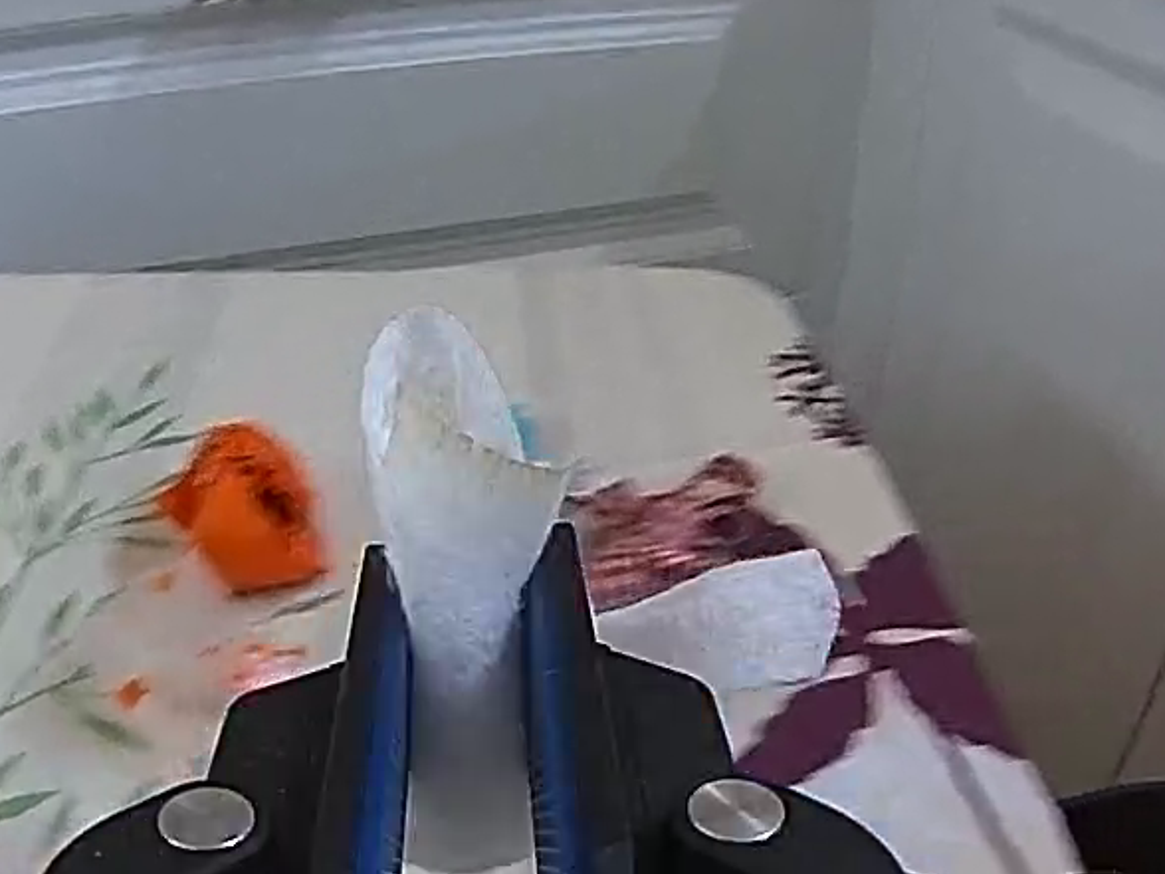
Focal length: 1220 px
1. How much is the width of the orange scrap at (244, 500)?
A. 3.0 centimetres
B. 1.9 centimetres
C. 4.7 centimetres
D. 7.4 centimetres
C. 4.7 centimetres
